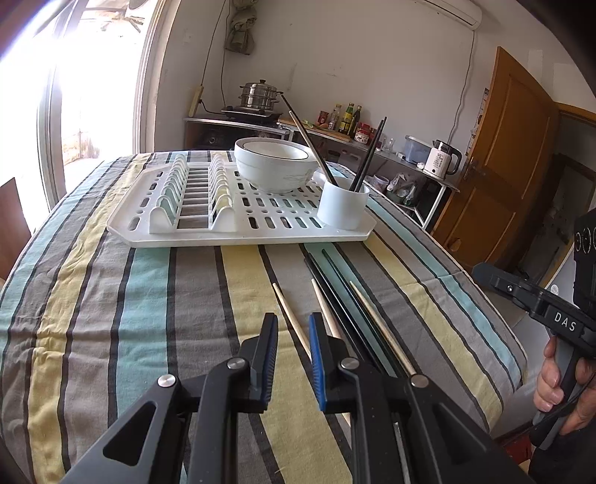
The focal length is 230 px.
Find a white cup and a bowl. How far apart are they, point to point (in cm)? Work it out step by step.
White cup: at (340, 205), depth: about 31.1 cm
Bowl: at (276, 165), depth: about 32.7 cm
Gap in the image plane: about 11.4 cm
Depth gap = 32.7 - 31.1 = 1.6 cm
Total distance = sqrt(gap in the image plane^2 + depth gap^2) = sqrt(11.4^2 + 1.6^2) = 11.5 cm
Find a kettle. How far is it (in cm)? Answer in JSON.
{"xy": [439, 157], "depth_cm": 108.1}
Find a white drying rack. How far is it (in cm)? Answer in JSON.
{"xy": [189, 217], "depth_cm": 27.7}
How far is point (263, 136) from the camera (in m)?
1.308
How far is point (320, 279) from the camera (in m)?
0.251
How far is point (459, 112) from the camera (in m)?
1.163
